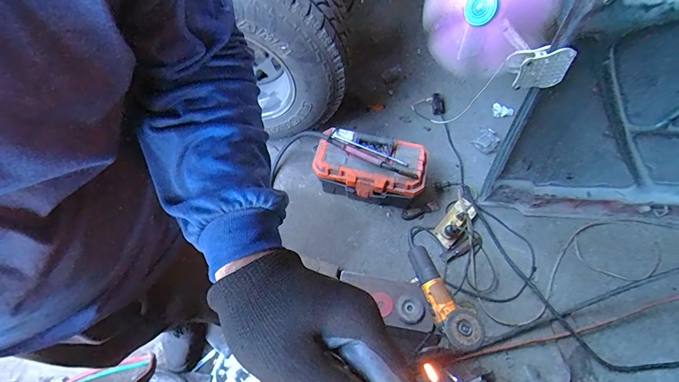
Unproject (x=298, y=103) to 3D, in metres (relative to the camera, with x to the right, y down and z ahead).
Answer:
(-0.141, -0.300, 1.259)

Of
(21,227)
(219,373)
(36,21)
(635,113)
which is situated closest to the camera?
(36,21)

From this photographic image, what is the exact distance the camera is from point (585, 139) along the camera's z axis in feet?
3.81

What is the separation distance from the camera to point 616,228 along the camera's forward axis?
140.5 centimetres

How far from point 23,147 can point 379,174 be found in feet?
3.55

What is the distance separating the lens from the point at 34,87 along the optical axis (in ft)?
0.63

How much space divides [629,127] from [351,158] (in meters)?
0.84

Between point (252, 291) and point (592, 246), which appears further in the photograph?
point (592, 246)

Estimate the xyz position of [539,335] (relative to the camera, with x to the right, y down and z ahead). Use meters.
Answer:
(0.664, 0.481, 1.221)

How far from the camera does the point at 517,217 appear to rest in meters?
1.41

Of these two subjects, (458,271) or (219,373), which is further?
(458,271)

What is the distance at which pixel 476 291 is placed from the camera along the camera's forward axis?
1.28 metres

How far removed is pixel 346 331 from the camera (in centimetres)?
21.4

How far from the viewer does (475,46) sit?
1.11 metres

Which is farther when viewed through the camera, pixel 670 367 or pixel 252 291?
pixel 670 367

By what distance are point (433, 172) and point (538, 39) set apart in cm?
64.6

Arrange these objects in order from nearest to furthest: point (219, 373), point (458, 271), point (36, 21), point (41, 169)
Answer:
point (36, 21), point (41, 169), point (219, 373), point (458, 271)

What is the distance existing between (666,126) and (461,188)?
631mm

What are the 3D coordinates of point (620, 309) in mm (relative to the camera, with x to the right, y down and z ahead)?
(956, 404, 1252)

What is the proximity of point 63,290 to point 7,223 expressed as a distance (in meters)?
0.08

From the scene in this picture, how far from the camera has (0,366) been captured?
3.910 feet

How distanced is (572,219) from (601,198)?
120mm

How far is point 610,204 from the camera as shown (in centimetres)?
138.2
